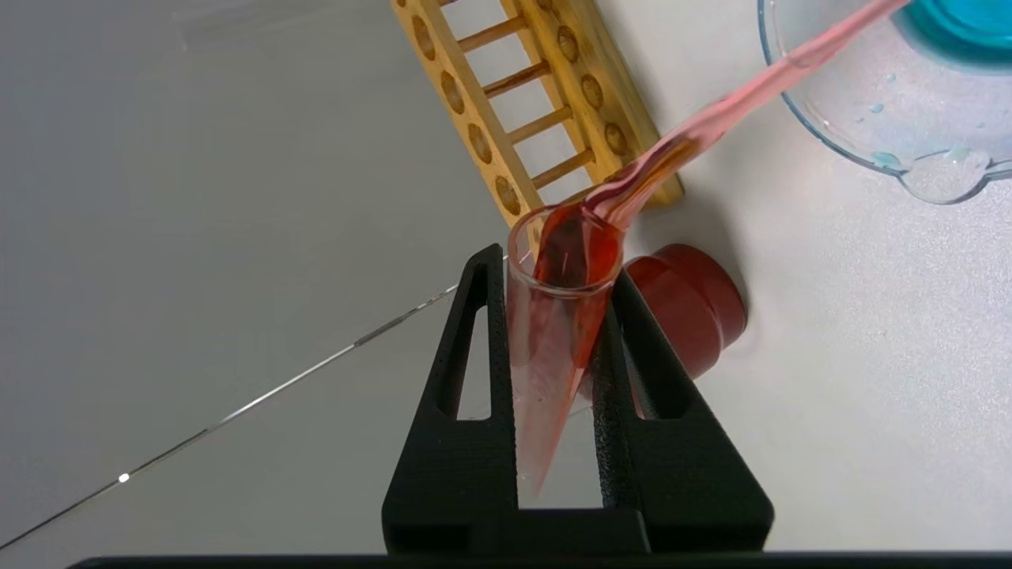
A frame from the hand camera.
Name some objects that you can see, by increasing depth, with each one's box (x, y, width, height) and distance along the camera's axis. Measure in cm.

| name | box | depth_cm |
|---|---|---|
| red plastic cap | [627, 244, 119, 135] | 27.1 |
| wooden test tube rack | [391, 0, 268, 227] | 28.2 |

